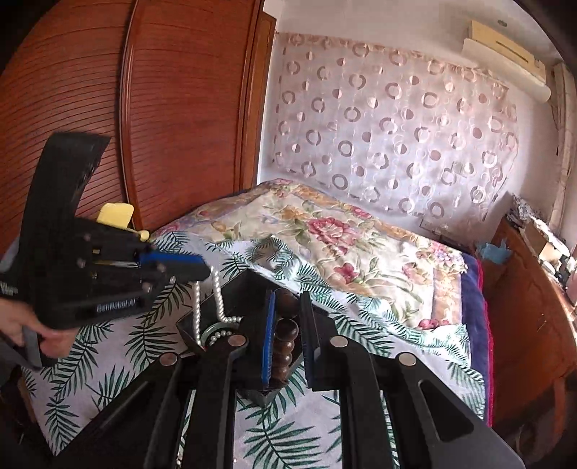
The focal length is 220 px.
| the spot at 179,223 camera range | 88.8 cm |
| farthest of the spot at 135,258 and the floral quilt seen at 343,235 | The floral quilt seen at 343,235 |
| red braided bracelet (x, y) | Not visible |
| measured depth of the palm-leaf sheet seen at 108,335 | 22.3 cm |
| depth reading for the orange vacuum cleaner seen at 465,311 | Not in view |
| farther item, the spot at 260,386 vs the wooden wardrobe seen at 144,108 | The wooden wardrobe seen at 144,108 |
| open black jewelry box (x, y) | 230,288 |
